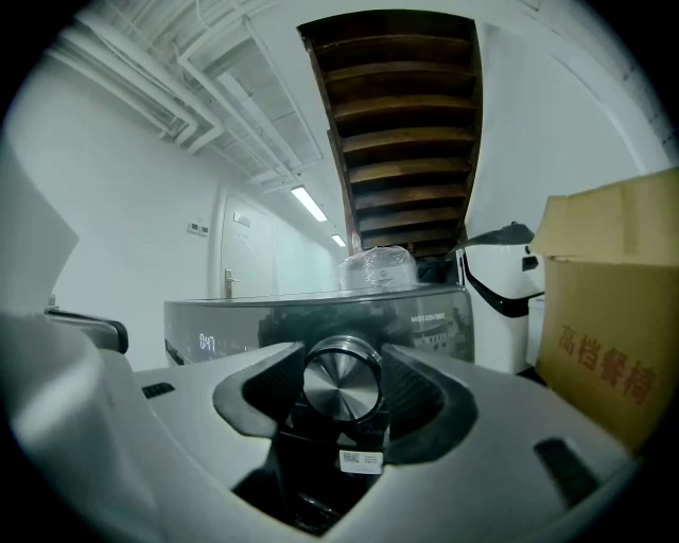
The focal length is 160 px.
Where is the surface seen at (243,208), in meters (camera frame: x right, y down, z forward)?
(-1.222, -0.750, 1.765)

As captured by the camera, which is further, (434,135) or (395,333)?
(434,135)

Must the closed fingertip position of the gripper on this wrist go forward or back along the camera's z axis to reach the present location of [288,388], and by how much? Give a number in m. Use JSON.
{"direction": "back", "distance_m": 0.020}

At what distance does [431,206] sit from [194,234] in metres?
2.355

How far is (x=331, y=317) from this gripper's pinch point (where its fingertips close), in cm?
2.0

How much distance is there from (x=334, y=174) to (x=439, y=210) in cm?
155.2

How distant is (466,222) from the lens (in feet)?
5.096

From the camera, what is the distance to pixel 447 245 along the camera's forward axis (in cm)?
181.9

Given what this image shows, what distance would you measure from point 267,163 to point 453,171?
6.397 feet

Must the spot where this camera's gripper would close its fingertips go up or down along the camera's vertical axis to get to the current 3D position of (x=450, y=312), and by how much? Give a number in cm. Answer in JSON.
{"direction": "up", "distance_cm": 2.1}

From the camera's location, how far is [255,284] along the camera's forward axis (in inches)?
73.33

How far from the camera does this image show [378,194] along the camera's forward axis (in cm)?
146.4

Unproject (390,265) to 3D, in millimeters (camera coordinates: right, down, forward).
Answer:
(304, -14, 946)

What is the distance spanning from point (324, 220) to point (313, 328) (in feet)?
10.273

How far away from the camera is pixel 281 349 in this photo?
0.091m

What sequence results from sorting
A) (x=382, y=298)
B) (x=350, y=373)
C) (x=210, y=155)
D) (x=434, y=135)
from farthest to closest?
(x=210, y=155)
(x=434, y=135)
(x=382, y=298)
(x=350, y=373)

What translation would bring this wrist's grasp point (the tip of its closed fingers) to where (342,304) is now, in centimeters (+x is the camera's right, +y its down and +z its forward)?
(0.8, -2.5, 1.3)

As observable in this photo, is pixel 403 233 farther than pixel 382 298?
Yes

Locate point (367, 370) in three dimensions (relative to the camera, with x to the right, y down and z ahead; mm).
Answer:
(18, 70, 98)

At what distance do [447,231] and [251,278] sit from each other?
2.453 metres

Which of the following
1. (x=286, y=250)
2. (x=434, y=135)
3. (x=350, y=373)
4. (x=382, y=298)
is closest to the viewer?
(x=350, y=373)

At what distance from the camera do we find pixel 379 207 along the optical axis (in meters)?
1.529

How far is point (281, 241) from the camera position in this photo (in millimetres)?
2565

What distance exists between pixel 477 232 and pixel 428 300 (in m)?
1.925

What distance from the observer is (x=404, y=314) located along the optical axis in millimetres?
108

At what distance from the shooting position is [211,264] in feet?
4.266

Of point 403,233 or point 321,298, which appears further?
point 403,233
